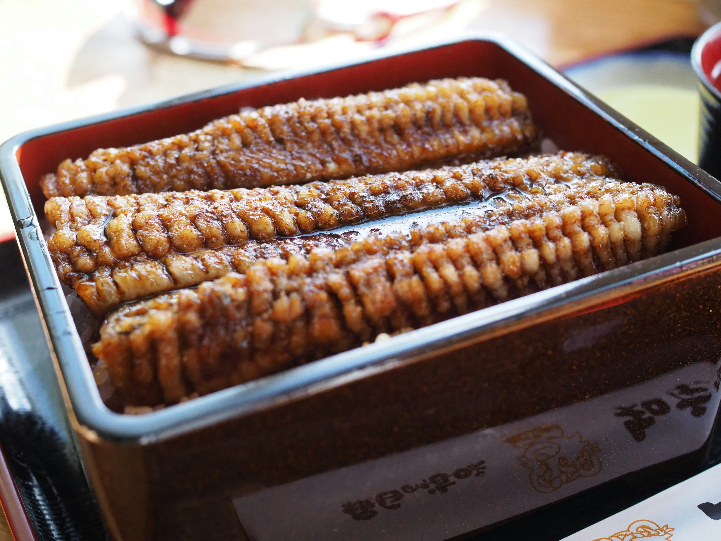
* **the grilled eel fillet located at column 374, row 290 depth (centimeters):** 21.8
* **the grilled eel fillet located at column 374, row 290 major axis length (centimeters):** 13.5
